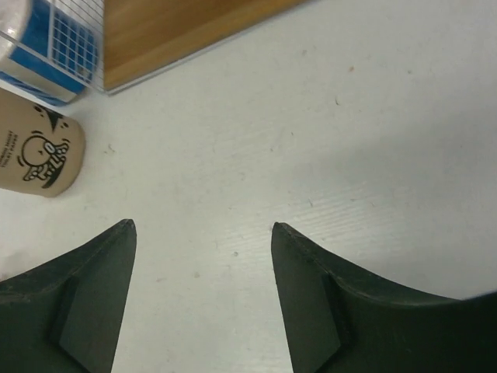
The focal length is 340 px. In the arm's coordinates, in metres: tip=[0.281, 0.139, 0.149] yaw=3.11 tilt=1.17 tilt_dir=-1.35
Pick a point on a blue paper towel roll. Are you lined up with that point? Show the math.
Blue paper towel roll: pixel (19, 15)
Spot straight below the gripper: (296, 244)
Error right in the image ≈ -0.254 m
Error up in the image ≈ 0.244 m
Image right, in the arm's axes = (cos(yaw), sin(yaw)) = (cos(3.11), sin(3.11)) = (-1.000, 0.032)
Image up, in the arm's axes = (-sin(yaw), cos(yaw)) = (-0.032, -1.000)
Move = error right * image right + error up * image up = -0.254 * (-1.000, 0.032) + 0.244 * (-0.032, -1.000) = (0.246, -0.252) m
New position = tip + move = (0.281, 0.139) + (0.246, -0.252) = (0.527, -0.113) m
Distance to move = sqrt(0.246^2 + (-0.252)^2) = 0.352 m
Lined up (within 0.02 m)? 0.352 >= 0.02, so no
